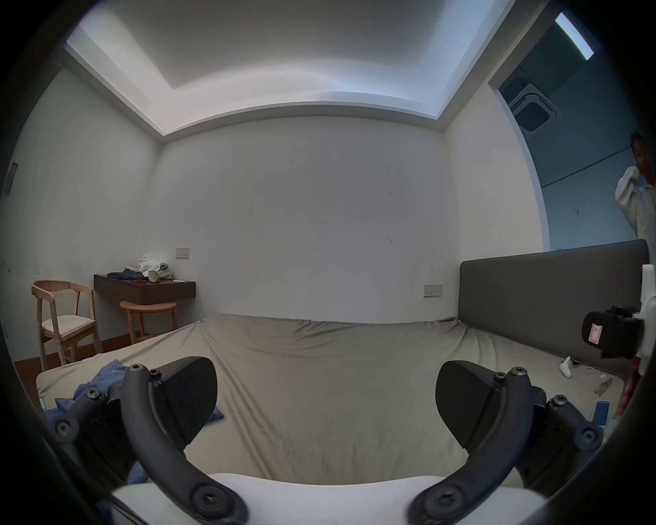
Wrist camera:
As the crow flies, the surface at column 426, row 242 to the surface at column 205, row 230 is 1.91 m.
As the crow flies, the surface at column 392, row 145 to the surface at column 478, row 145 is 0.79 m.
As the crow flies, the surface at column 292, row 119 to the surface at column 413, row 332 is 2.15 m.
Between the surface at column 413, row 332 and the surface at column 315, row 96, the one more in the foreground is the surface at column 413, row 332.
Looking through the camera, the surface at column 205, row 230 is about 1.50 m away.
The camera sees the surface at column 392, row 145 at a depth of 1.54 m.
In terms of distance to the camera, between the surface at column 292, row 119 and the surface at column 478, row 145 the larger belongs to the surface at column 292, row 119.
The surface at column 426, row 242 lies at roughly 1.48 m from the camera.
